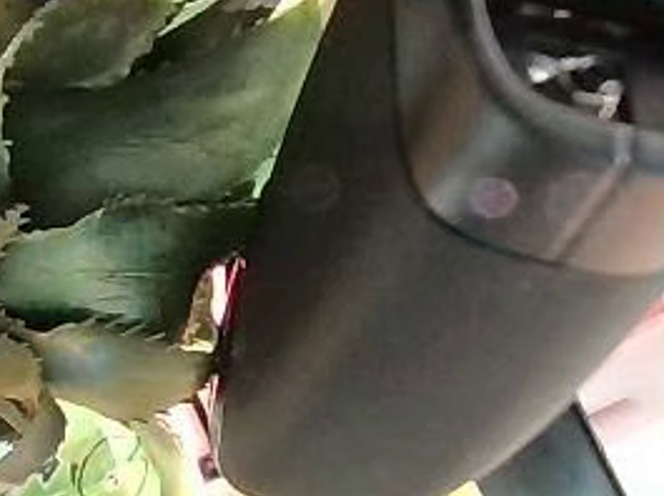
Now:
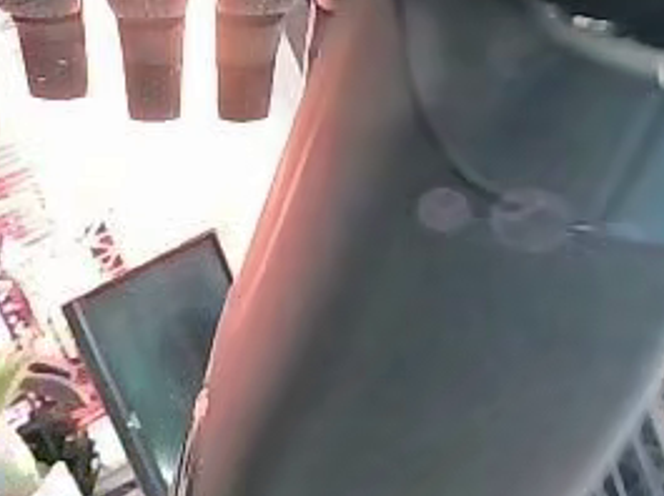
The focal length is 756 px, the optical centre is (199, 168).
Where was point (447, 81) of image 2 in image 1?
moved
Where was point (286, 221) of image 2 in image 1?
moved
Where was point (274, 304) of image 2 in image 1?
moved
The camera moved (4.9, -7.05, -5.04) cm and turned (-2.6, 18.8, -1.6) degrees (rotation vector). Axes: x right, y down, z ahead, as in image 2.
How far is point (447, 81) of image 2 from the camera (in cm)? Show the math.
Match in image 1: it moved, so can't triangulate
Depth by eye ≈ 5.3 cm
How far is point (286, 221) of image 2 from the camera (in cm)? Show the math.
Match in image 1: it moved, so can't triangulate
Depth by eye ≈ 6.8 cm
